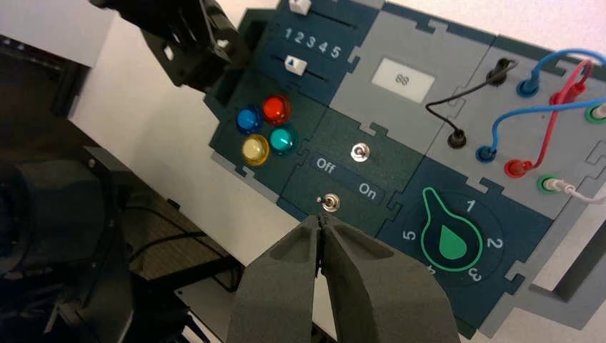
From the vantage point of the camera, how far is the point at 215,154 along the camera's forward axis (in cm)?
33.7

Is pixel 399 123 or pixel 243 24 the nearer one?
pixel 399 123

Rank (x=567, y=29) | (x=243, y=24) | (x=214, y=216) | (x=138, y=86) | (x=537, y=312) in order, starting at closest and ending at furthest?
(x=537, y=312) → (x=567, y=29) → (x=243, y=24) → (x=214, y=216) → (x=138, y=86)

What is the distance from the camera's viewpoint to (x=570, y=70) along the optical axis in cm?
21.6

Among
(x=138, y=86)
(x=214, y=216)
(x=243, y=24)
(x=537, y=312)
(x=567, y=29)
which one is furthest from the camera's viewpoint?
(x=138, y=86)

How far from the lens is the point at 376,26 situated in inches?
10.88

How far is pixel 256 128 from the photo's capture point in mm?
316

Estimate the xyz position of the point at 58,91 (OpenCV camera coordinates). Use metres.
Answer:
(-0.463, -0.149, 0.576)

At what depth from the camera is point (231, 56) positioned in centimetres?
30.3

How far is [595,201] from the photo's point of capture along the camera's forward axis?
0.21 meters

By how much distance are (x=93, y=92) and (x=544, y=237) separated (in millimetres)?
693

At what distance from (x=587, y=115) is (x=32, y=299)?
0.59 m

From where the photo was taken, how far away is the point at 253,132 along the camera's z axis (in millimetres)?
319

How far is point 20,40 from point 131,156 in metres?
0.24

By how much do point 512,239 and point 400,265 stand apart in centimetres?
19.0

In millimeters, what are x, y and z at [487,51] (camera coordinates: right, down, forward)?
(148, -94, 239)

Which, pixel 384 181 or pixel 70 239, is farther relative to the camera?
pixel 70 239

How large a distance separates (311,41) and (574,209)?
0.25 m

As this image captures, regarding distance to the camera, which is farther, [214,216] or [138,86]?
[138,86]

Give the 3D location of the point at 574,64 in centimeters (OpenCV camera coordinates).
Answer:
(19.5, -7.5, 21.5)

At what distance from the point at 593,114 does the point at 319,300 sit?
1.006 feet

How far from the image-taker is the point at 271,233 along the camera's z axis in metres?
0.40

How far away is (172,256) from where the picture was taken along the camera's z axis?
1.50m
